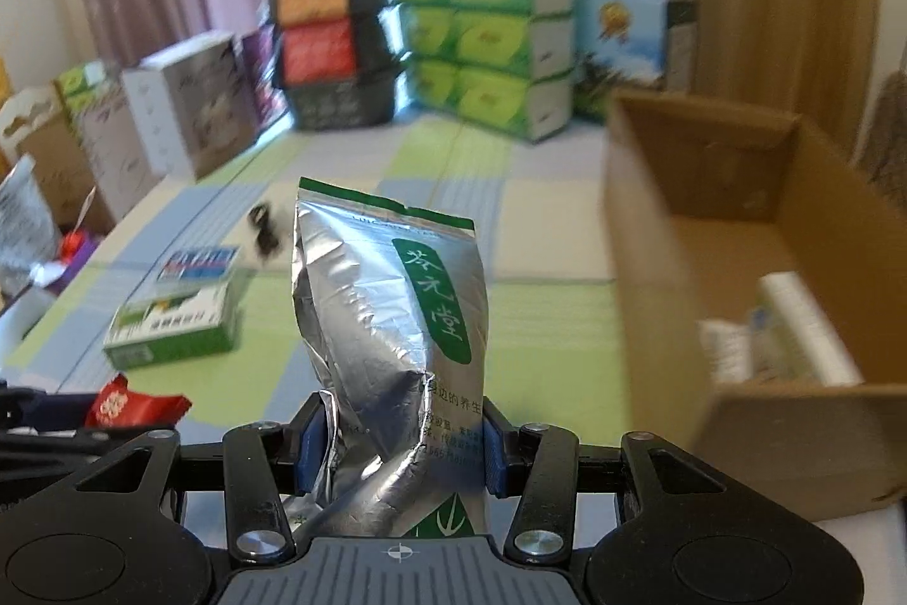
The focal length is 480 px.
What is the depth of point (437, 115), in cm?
69.7
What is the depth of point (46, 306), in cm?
83.8
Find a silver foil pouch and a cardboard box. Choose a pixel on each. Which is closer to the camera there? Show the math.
Silver foil pouch: at (387, 280), depth ≈ 12.5 cm
Cardboard box: at (718, 195), depth ≈ 39.5 cm
Depths: 12.5 < 39.5
Closer to the camera: silver foil pouch
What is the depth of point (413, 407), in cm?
10.9
